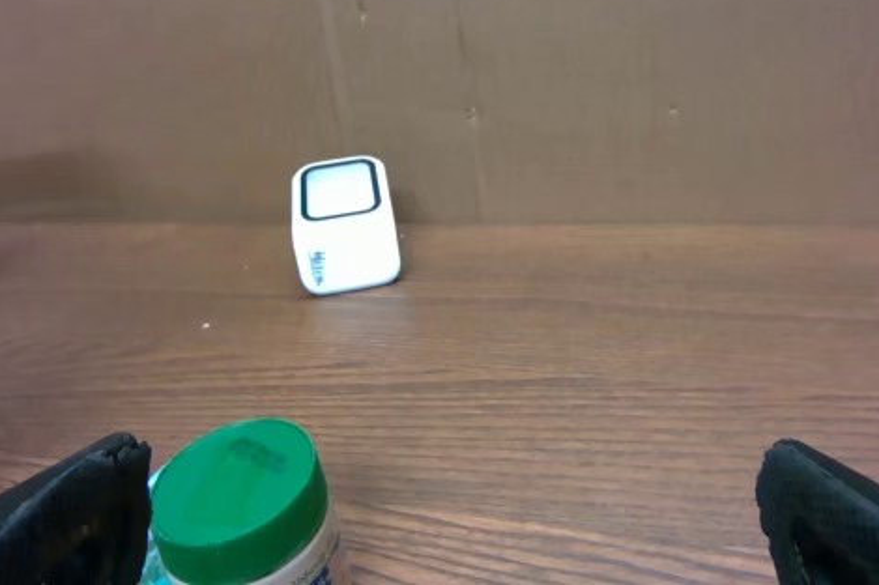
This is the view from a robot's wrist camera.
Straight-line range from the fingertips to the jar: 163 mm.
